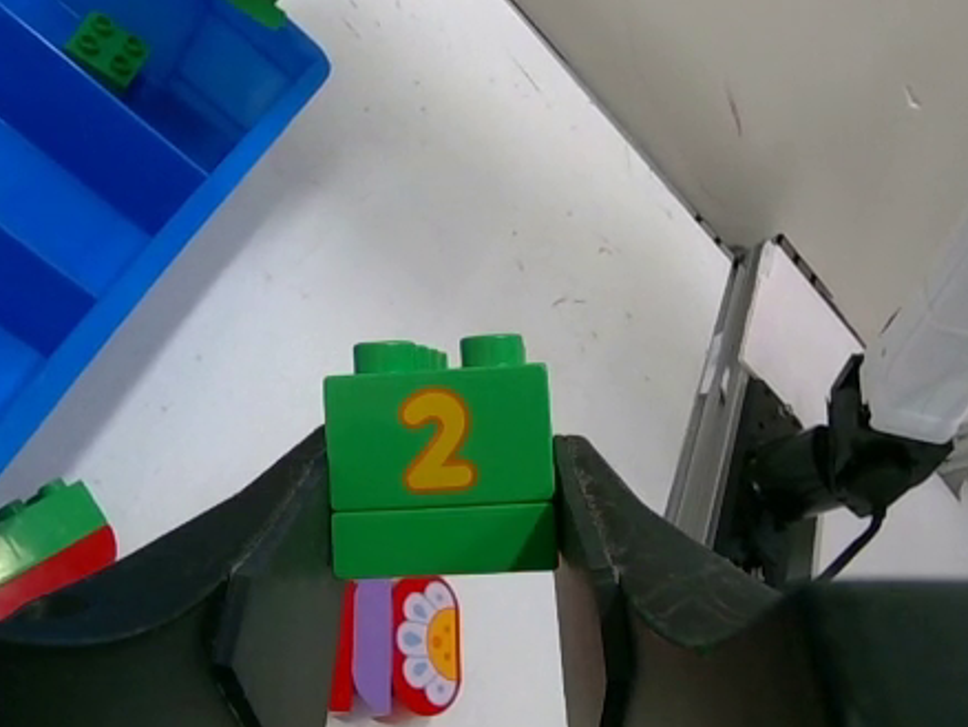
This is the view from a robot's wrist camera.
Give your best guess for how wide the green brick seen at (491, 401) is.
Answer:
Maybe 3.2 cm.
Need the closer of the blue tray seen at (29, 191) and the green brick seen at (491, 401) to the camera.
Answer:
the green brick
